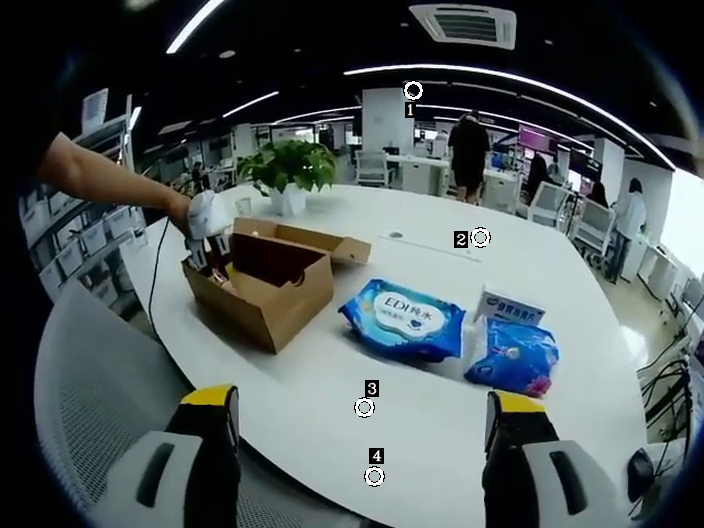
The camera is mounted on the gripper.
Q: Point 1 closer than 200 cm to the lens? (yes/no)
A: No
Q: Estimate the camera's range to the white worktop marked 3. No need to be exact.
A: About 25 cm
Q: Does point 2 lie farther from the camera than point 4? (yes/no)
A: Yes
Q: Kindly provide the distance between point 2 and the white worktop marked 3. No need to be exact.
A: About 63 cm
